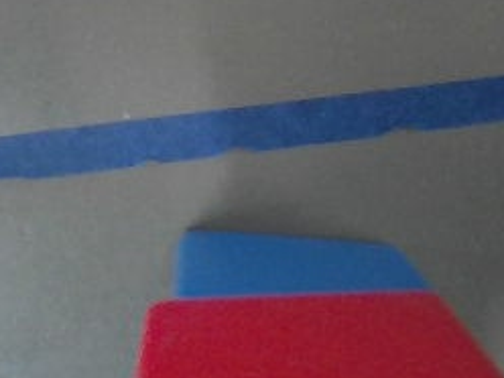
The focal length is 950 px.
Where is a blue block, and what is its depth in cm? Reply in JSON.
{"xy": [218, 265], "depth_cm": 18.1}
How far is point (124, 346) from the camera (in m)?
0.211
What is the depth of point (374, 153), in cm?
20.4
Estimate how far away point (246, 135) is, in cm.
20.2
